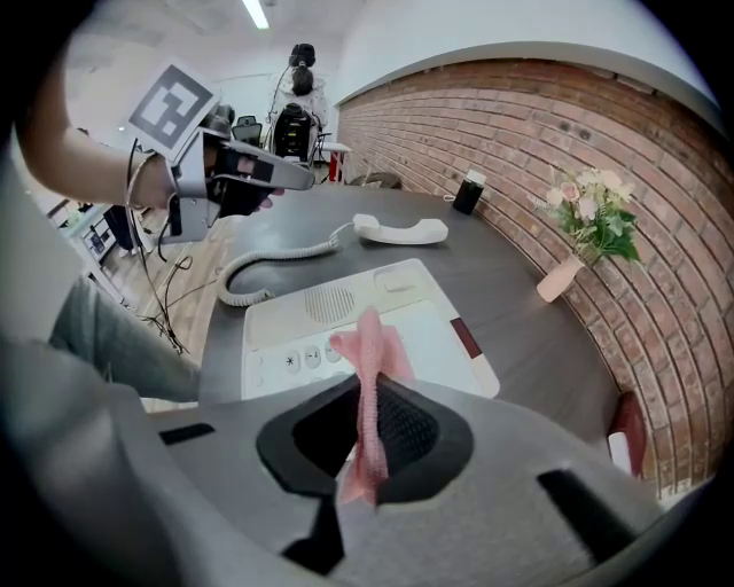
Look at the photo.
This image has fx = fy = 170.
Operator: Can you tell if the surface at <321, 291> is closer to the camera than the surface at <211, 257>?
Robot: yes
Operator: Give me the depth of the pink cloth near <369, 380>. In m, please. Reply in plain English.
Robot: It's 0.100 m away.
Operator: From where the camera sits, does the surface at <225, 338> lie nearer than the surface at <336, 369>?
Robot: no
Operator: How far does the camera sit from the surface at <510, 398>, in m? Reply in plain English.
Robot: Close to 0.166 m.
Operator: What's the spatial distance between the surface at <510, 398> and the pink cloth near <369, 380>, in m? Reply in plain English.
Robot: Just about 0.216 m.
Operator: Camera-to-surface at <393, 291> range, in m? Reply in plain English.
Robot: Depth: 0.173 m.
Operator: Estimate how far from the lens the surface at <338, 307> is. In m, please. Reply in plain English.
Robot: 0.164 m or so.
